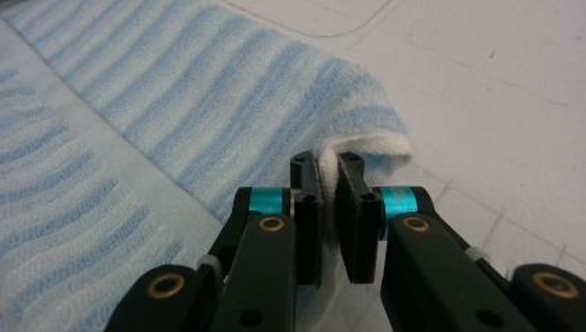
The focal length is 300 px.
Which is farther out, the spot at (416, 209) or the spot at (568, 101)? The spot at (568, 101).
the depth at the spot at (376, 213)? 7.4 centimeters.
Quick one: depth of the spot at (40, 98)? 15.2 centimeters.
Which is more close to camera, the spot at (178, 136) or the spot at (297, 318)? The spot at (297, 318).
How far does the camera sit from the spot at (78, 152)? 13.3 centimeters.
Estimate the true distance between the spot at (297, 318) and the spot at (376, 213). 4.6 centimeters.
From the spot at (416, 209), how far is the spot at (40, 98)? 18.2 centimeters.
